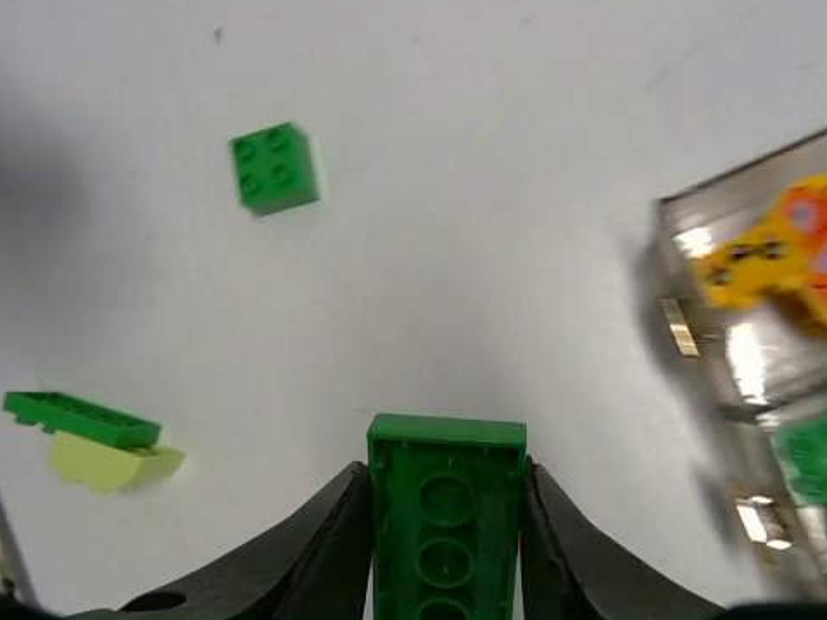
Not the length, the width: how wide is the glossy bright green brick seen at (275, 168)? 1.3 inches
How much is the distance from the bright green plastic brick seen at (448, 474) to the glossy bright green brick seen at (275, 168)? 8.6 inches
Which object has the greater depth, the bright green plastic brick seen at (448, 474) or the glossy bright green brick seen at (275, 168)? the glossy bright green brick
